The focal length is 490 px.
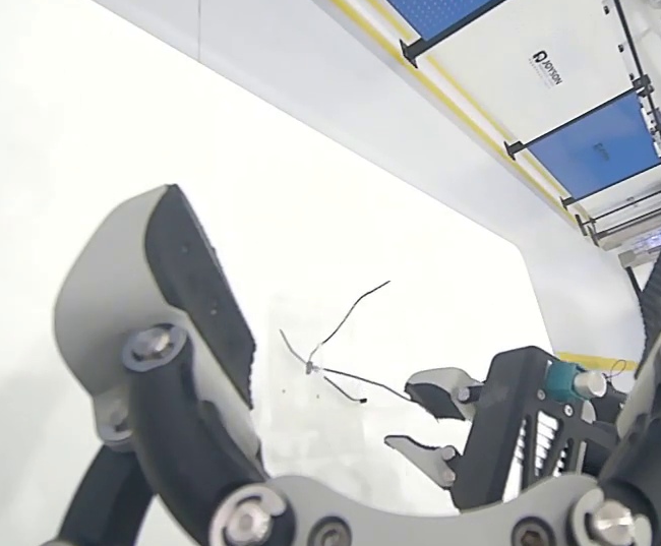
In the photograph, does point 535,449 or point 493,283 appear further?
point 493,283

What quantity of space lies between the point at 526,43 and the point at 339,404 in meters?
2.804

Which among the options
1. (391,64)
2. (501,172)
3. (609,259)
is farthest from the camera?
(609,259)

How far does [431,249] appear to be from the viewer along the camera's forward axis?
60.3 cm

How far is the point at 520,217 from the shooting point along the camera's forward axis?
3.219m

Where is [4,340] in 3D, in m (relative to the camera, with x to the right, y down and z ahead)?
(-0.142, 0.028, 0.246)

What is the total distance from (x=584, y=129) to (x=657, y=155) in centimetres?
94.0

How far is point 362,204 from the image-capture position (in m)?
0.519

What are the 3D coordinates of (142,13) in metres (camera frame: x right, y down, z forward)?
(-0.476, -0.647, 1.232)

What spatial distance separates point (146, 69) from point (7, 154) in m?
0.125

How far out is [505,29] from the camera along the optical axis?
2.446 m

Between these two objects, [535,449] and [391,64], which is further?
[391,64]

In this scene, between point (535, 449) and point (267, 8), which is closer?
point (535, 449)

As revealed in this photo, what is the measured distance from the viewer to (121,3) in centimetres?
119.0

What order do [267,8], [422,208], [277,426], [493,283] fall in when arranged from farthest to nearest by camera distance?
[267,8] → [493,283] → [422,208] → [277,426]

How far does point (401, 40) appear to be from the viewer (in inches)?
98.36

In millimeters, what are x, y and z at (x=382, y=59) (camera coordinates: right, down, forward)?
(247, -1068, 2325)

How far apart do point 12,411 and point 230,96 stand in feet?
0.903

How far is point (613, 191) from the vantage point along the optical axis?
169.05 inches

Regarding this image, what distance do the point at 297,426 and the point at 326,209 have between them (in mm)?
196

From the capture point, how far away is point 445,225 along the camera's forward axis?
2.179 feet

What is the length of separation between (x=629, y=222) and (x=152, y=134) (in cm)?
543.7

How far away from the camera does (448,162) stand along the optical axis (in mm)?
2554
